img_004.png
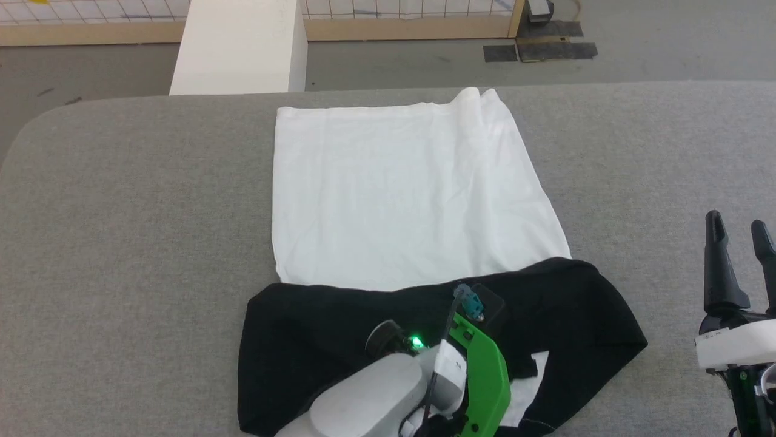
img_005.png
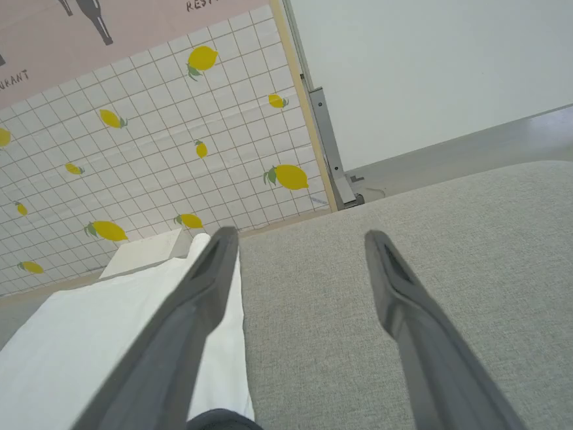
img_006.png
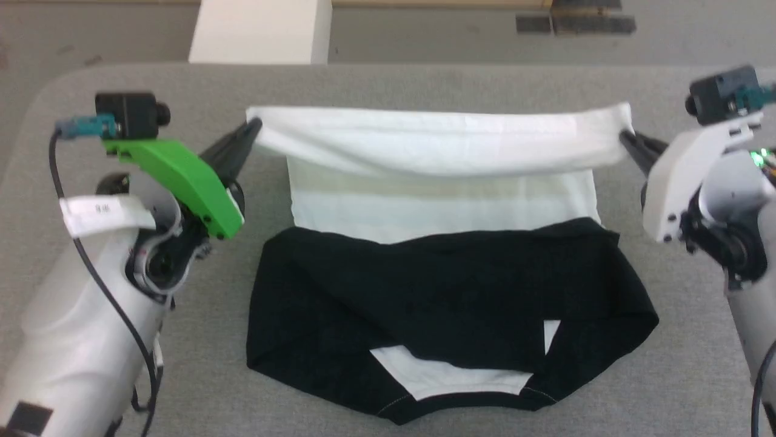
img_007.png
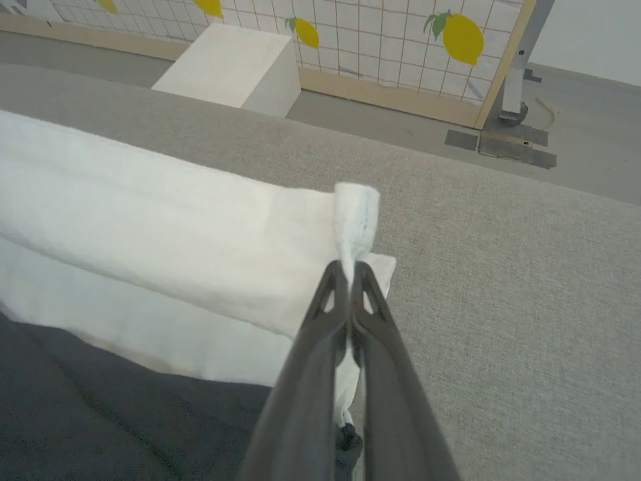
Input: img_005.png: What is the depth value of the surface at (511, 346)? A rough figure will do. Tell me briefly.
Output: Estimated at 22 centimeters.
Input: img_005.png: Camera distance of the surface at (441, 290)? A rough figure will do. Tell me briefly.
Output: Close to 27 centimeters.
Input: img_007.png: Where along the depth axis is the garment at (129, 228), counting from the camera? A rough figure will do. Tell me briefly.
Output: Depth: 14 centimeters.
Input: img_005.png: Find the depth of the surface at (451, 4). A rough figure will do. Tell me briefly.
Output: It's 84 centimeters away.
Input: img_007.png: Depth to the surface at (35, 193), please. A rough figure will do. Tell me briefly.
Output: The depth is 15 centimeters.
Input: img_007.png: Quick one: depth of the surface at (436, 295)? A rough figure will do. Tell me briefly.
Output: Roughly 22 centimeters.
